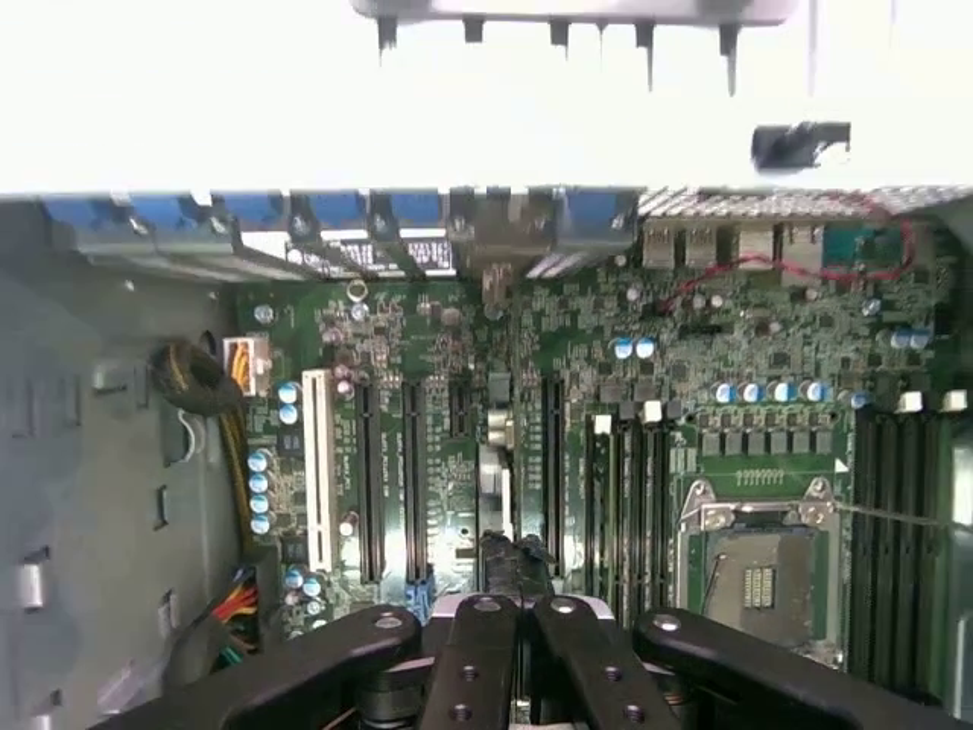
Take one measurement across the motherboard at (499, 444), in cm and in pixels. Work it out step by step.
True size ≈ 27.6 cm
Edges: (250, 444), (859, 444)
Size in the image = 859 - 250 = 609 px
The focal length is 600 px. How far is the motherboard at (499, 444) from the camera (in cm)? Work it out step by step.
Distance = focal length · true size / size in the image = 600 · 27.6 / 609 = 27.2 cm
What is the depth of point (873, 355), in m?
0.270
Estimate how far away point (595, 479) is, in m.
0.269
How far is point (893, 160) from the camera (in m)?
0.115
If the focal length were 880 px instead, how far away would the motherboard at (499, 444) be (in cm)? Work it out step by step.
Distance = focal length · true size / size in the image = 880 · 27.6 / 609 = 39.9 cm
